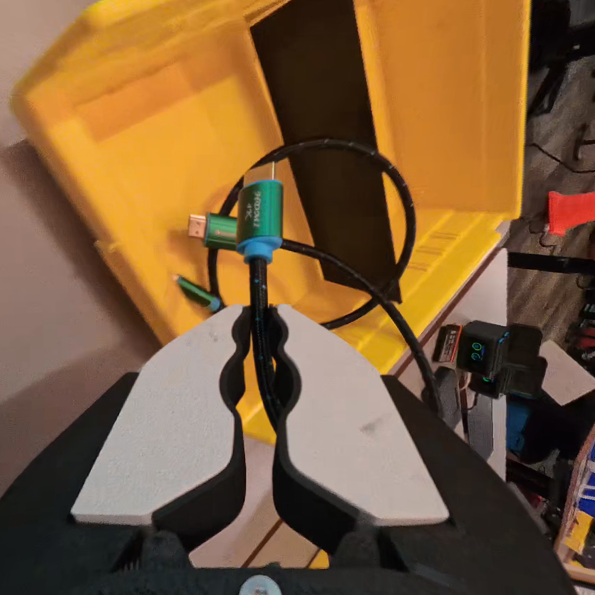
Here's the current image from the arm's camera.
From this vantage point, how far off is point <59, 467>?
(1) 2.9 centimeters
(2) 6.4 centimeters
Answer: (2) 6.4 centimeters
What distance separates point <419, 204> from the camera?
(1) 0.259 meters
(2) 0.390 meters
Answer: (2) 0.390 meters
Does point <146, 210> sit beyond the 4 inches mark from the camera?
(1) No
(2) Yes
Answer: (2) Yes
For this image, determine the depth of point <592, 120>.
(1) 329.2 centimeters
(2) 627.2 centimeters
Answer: (1) 329.2 centimeters
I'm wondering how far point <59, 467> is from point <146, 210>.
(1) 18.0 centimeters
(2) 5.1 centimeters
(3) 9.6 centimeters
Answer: (1) 18.0 centimeters
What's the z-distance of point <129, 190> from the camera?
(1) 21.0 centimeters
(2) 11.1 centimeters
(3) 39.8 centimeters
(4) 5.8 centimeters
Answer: (1) 21.0 centimeters
